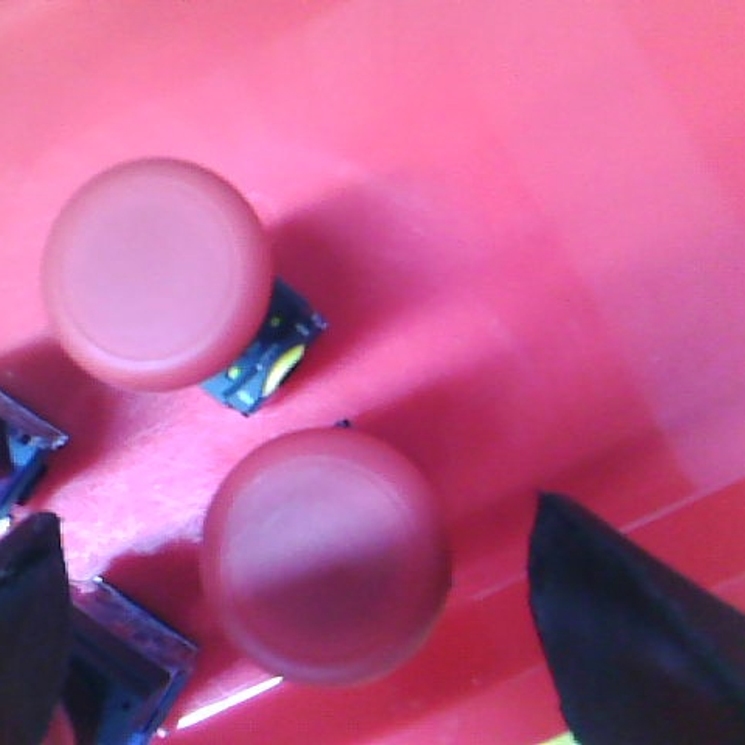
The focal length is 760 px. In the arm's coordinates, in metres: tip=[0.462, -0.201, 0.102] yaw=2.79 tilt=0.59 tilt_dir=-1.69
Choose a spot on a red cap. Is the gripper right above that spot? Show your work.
Red cap: at (325, 567)
Spot straight below the gripper: (306, 562)
Gap right in the picture ≈ 0.004 m
Gap up in the picture ≈ -0.001 m
Picture right, in the arm's axes = (cos(yaw), sin(yaw)) = (cos(2.79), sin(2.79)) = (-0.939, 0.344)
Picture up, in the arm's axes = (-sin(yaw), cos(yaw)) = (-0.344, -0.939)
Move = gap right · picture right + gap up · picture up = 0.004 · (-0.939, 0.344) + (-0.001) · (-0.344, -0.939) = (-0.003, 0.002) m
Target = tip + move = (0.462, -0.201) + (-0.003, 0.002) = (0.459, -0.199) m
Distance to move = √((-0.003)² + 0.002²) = 0.004 m
Lined up (within 0.02 m)? 0.004 < 0.02, so yes
